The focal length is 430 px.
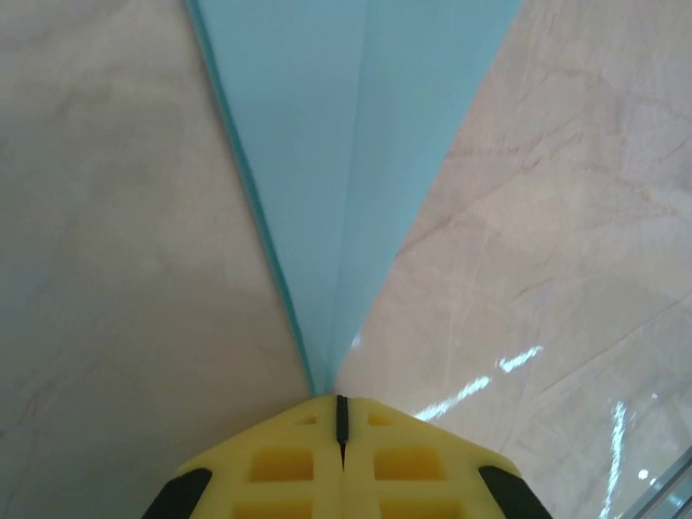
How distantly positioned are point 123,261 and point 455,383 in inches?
3.41

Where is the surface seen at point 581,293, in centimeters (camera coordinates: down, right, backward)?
(1.1, 7.8, -13.6)

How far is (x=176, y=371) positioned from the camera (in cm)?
7.5

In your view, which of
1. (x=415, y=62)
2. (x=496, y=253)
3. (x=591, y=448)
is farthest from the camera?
(x=591, y=448)

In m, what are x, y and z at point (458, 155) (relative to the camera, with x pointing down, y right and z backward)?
(-0.025, 0.028, -0.098)

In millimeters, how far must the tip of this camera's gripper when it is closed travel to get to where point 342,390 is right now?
6

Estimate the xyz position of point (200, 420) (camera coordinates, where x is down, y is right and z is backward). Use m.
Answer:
(0.030, -0.026, -0.079)

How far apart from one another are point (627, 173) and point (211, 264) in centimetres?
13.4

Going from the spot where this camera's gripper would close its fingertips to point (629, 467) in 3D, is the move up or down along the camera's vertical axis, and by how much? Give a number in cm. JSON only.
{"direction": "down", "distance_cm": 5.5}

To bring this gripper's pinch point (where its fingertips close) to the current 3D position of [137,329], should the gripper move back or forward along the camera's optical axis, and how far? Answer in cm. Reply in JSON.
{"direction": "back", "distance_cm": 2.2}

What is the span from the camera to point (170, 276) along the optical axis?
0.235 feet

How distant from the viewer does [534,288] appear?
0.403ft

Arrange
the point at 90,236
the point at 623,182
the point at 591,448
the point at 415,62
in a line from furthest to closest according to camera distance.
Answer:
the point at 591,448
the point at 623,182
the point at 415,62
the point at 90,236

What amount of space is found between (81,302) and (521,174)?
10.3 cm

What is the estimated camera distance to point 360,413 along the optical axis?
0.264 ft

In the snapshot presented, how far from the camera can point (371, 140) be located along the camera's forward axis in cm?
8.6

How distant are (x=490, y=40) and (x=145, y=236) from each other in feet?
0.28

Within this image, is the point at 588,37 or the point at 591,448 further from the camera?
the point at 591,448

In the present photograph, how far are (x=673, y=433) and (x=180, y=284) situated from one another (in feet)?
0.78

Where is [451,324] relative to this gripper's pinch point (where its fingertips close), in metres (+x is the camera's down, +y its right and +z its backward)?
(-0.019, 0.028, -0.015)

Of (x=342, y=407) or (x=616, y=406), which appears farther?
(x=616, y=406)

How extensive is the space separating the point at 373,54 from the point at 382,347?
0.204ft

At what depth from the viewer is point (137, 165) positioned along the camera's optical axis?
66mm

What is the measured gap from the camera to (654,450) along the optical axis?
193mm

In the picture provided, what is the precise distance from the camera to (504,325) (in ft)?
0.39

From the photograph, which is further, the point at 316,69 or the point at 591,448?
the point at 591,448

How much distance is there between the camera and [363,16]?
0.261 feet
